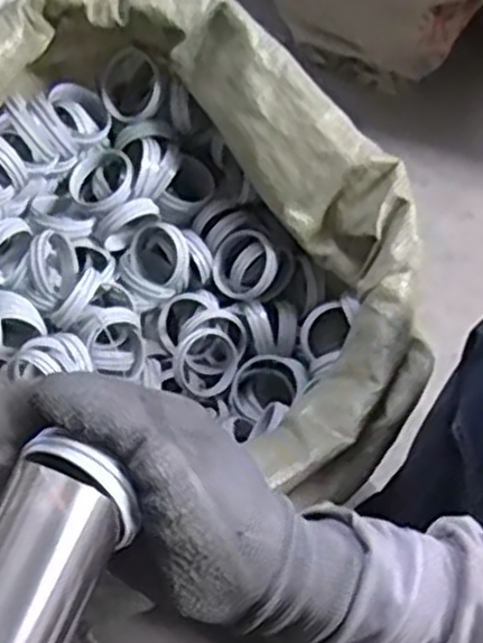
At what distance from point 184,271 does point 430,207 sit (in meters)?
0.41

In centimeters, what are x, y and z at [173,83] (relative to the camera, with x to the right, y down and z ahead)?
(-6.2, -19.7, 72.4)

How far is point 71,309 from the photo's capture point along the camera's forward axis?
0.69 m

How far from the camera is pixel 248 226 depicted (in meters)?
0.74

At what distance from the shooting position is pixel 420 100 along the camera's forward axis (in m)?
1.11

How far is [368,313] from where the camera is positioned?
2.085ft

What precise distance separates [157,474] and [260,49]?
45.6 centimetres

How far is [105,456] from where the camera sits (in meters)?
0.31

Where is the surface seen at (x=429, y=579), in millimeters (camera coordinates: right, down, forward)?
(80, 111, 342)

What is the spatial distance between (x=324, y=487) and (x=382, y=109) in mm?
671

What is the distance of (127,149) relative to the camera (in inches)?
28.83

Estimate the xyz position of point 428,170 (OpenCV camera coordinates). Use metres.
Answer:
(0.221, -0.174, 1.077)

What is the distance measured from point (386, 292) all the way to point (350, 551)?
323 millimetres

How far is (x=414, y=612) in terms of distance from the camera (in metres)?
0.33

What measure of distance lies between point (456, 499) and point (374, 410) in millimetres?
98

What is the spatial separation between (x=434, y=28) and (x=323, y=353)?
48.8 cm

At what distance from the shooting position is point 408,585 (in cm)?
33.6

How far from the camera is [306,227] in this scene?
692 millimetres
